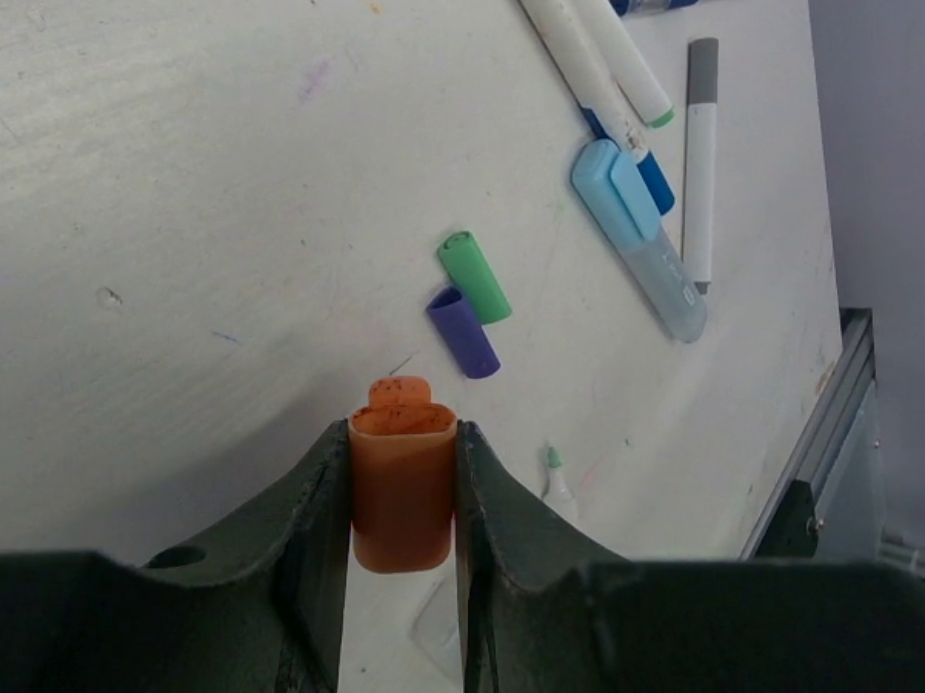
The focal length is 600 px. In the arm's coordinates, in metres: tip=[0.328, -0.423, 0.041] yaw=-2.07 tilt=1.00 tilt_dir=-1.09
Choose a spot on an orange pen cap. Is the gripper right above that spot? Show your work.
Orange pen cap: pixel (404, 484)
Going straight down, the gripper lands at: (344, 408)
Gap right in the picture ≈ -0.015 m (as if seen from straight overhead; perspective puts the point's pixel right of the landing spot)
Gap up in the picture ≈ -0.007 m
Picture right, in the arm's axes = (cos(yaw), sin(yaw)) = (cos(-2.07), sin(-2.07)) = (-0.479, -0.878)
Picture up, in the arm's axes = (-sin(yaw), cos(yaw)) = (0.878, -0.479)
Move = gap right × picture right + gap up × picture up = -0.015 × (-0.479, -0.878) + (-0.007) × (0.878, -0.479) = (0.001, 0.017) m
Goal = tip + move = (0.328, -0.423) + (0.001, 0.017) = (0.329, -0.406) m
Length of the move = √(0.001² + 0.017²) = 0.017 m
Lined up (within 0.02 m)? 0.017 < 0.02, so yes
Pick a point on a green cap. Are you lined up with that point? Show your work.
Green cap: pixel (474, 274)
Going straight down, the gripper lands at: (344, 408)
Gap right in the picture ≈ 0.042 m
Gap up in the picture ≈ 0.039 m
Picture right, in the arm's axes = (cos(yaw), sin(yaw)) = (cos(-2.07), sin(-2.07)) = (-0.479, -0.878)
Picture up, in the arm's axes = (-sin(yaw), cos(yaw)) = (0.878, -0.479)
Move = gap right × picture right + gap up × picture up = 0.042 × (-0.479, -0.878) + 0.039 × (0.878, -0.479) = (0.014, -0.056) m
Goal = tip + move = (0.328, -0.423) + (0.014, -0.056) = (0.342, -0.479) m
Length of the move = √(0.014² + (-0.056)²) = 0.058 m
Lined up (within 0.02 m)? 0.058 ≥ 0.02, so no
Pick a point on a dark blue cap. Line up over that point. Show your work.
Dark blue cap: pixel (462, 333)
Going straight down, the gripper lands at: (344, 408)
Gap right in the picture ≈ 0.038 m
Gap up in the picture ≈ 0.020 m
Picture right, in the arm's axes = (cos(yaw), sin(yaw)) = (cos(-2.07), sin(-2.07)) = (-0.479, -0.878)
Picture up, in the arm's axes = (-sin(yaw), cos(yaw)) = (0.878, -0.479)
Move = gap right × picture right + gap up × picture up = 0.038 × (-0.479, -0.878) + 0.020 × (0.878, -0.479) = (-0.001, -0.043) m
Goal = tip + move = (0.328, -0.423) + (-0.001, -0.043) = (0.327, -0.466) m
Length of the move = √((-0.001)² + (-0.043)²) = 0.043 m
Lined up to begin with (within 0.02 m)? 0.043 ≥ 0.02, so no
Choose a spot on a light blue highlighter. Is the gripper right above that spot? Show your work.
Light blue highlighter: pixel (639, 239)
Going straight down, the gripper lands at: (344, 408)
Gap right in the picture ≈ 0.131 m
Gap up in the picture ≈ 0.054 m
Picture right, in the arm's axes = (cos(yaw), sin(yaw)) = (cos(-2.07), sin(-2.07)) = (-0.479, -0.878)
Picture up, in the arm's axes = (-sin(yaw), cos(yaw)) = (0.878, -0.479)
Move = gap right × picture right + gap up × picture up = 0.131 × (-0.479, -0.878) + 0.054 × (0.878, -0.479) = (-0.015, -0.141) m
Goal = tip + move = (0.328, -0.423) + (-0.015, -0.141) = (0.313, -0.564) m
Length of the move = √((-0.015)² + (-0.141)²) = 0.142 m
Lined up (within 0.02 m)? 0.142 ≥ 0.02, so no
